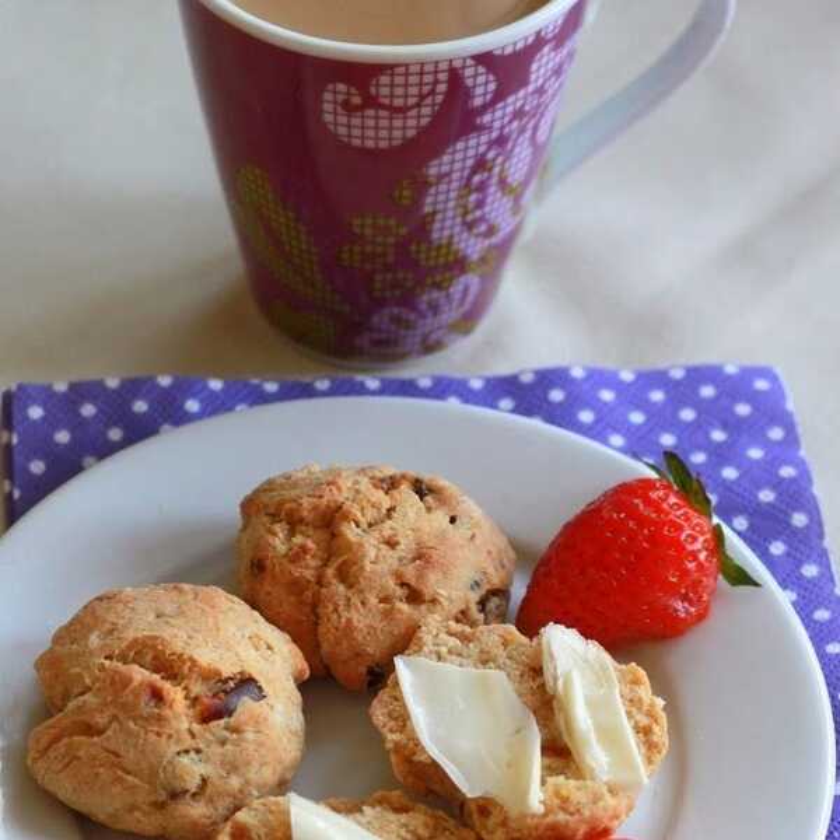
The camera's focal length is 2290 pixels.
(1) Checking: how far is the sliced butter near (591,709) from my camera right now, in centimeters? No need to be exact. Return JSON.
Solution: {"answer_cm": 42}
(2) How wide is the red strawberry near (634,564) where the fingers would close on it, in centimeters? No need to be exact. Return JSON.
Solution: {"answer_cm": 3}
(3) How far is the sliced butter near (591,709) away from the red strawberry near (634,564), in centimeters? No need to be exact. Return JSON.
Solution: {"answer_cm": 4}
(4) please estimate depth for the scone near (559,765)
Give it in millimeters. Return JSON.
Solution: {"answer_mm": 412}
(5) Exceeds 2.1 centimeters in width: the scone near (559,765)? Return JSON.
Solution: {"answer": true}
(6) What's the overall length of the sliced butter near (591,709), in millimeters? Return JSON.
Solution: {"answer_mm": 33}
